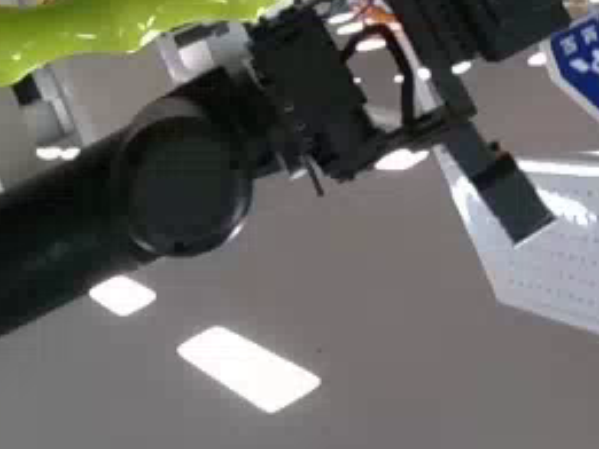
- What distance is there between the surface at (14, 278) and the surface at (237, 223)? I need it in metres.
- approximately 0.128 metres
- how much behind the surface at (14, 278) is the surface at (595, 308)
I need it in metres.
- approximately 0.437 metres
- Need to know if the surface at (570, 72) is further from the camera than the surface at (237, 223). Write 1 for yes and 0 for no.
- 1
